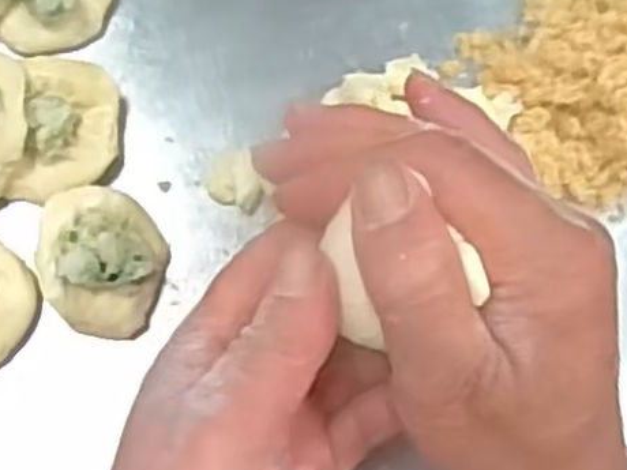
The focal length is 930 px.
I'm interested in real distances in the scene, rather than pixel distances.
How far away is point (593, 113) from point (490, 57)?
48mm

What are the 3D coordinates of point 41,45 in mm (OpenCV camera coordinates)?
(-110, -77, 376)

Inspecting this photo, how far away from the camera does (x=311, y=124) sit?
0.306m

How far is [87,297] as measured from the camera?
355mm

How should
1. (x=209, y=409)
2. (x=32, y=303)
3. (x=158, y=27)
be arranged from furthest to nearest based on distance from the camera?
(x=158, y=27), (x=32, y=303), (x=209, y=409)

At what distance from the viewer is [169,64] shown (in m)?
0.395

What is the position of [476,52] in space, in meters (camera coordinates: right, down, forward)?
(0.067, -0.076, 0.410)

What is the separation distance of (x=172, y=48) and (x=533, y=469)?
0.230 meters

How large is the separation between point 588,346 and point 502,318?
1.02 inches

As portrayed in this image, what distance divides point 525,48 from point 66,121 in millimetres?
189

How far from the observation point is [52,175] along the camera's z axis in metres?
0.368

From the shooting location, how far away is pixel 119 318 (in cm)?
35.8

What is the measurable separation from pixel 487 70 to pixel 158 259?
0.158 meters

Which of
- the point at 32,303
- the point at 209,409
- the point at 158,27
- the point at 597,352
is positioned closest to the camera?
the point at 209,409

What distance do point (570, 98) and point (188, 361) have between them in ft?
0.717

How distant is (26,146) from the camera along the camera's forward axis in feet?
1.164

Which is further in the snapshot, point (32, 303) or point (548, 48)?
point (548, 48)

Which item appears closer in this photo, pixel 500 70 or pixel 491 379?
pixel 491 379

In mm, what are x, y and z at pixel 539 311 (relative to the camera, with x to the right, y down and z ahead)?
(58, 20, 250)

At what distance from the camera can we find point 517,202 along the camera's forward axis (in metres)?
0.255

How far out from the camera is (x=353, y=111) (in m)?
0.307

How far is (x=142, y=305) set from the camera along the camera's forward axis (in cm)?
36.2

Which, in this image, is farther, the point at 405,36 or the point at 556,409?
the point at 405,36
